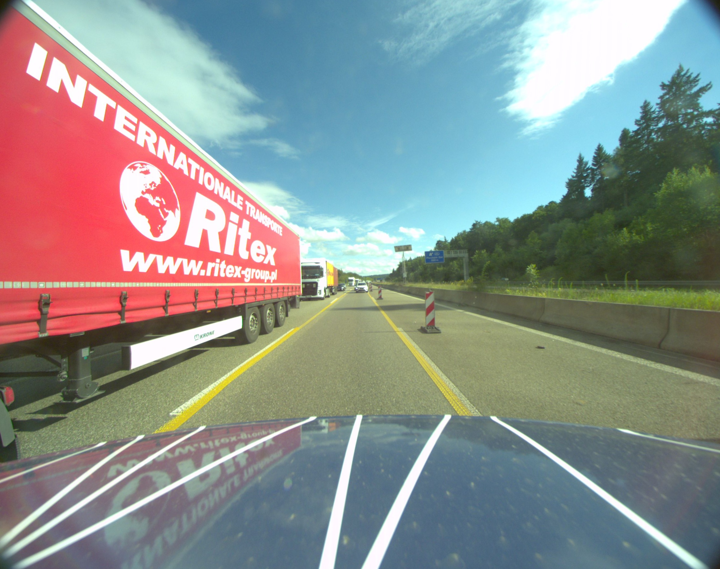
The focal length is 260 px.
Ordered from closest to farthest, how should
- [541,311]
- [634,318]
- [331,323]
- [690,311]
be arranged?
[690,311] < [634,318] < [541,311] < [331,323]

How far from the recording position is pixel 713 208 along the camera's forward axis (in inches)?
910

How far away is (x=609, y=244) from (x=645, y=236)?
3.01 m

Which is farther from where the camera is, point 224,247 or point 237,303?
point 237,303

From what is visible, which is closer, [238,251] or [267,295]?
[238,251]

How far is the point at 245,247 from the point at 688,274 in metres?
34.3

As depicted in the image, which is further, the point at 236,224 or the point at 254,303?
the point at 254,303

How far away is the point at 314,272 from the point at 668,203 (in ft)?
105

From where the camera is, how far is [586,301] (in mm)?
7770

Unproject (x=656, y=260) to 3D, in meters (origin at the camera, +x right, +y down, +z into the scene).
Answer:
(28.07, -2.28, 24.85)

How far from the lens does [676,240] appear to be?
2292cm

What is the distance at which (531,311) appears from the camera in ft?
31.1

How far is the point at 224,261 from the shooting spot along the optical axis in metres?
5.39

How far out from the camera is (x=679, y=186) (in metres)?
22.8

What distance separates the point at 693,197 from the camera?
22047 mm

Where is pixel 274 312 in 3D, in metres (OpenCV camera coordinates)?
(-3.01, 0.98, 9.12)

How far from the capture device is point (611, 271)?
2854cm

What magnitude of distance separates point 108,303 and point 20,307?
0.77m

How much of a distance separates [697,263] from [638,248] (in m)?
6.20

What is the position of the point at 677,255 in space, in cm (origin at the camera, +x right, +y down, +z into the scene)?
(2659, -242, 2200)

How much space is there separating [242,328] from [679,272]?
3445 cm

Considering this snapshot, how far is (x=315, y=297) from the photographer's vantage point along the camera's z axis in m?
23.2

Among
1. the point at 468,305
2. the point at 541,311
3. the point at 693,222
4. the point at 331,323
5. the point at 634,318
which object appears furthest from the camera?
the point at 693,222
